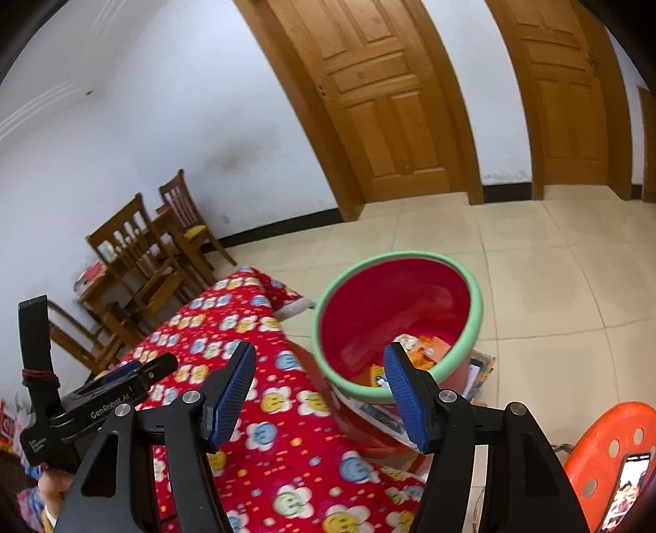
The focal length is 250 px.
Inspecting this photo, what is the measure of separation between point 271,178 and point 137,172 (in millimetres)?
1812

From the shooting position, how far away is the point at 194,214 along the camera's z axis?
5.651 feet

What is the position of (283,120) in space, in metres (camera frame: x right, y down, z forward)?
(-0.254, -1.030, 1.387)

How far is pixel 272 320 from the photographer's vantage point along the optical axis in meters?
0.38

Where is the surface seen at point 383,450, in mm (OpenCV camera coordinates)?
(88, 244, 298)

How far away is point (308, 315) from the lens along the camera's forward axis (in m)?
1.22

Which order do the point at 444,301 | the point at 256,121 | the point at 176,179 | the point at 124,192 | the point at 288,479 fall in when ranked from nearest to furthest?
the point at 288,479
the point at 444,301
the point at 256,121
the point at 176,179
the point at 124,192

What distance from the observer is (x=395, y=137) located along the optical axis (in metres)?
1.43

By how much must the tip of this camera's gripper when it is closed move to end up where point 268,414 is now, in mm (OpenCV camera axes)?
(-61, 111, 120)

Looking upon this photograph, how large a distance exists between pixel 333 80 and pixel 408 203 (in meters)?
0.99

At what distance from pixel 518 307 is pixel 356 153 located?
1409 millimetres

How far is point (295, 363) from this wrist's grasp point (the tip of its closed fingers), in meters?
0.18

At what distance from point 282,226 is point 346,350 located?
5.633 feet

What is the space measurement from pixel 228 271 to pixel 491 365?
196.7 centimetres

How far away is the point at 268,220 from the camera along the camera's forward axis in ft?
6.72

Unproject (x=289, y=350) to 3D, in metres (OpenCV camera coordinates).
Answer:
(-0.043, 0.091, 0.321)

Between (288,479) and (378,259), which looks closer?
(288,479)

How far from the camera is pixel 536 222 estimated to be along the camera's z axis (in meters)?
0.98

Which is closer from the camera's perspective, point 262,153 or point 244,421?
point 244,421

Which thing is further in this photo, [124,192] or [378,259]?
[124,192]

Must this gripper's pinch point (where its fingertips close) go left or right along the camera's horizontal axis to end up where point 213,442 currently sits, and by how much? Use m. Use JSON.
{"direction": "left", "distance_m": 0.034}

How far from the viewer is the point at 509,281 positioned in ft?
2.77

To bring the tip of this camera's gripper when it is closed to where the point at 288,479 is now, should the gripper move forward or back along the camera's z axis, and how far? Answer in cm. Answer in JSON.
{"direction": "forward", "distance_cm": 5.1}

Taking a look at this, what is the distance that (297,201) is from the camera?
182.8cm

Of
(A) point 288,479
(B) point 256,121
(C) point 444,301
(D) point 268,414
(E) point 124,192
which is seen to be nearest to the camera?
(A) point 288,479

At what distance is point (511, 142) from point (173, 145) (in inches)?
100.95

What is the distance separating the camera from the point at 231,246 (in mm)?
2424
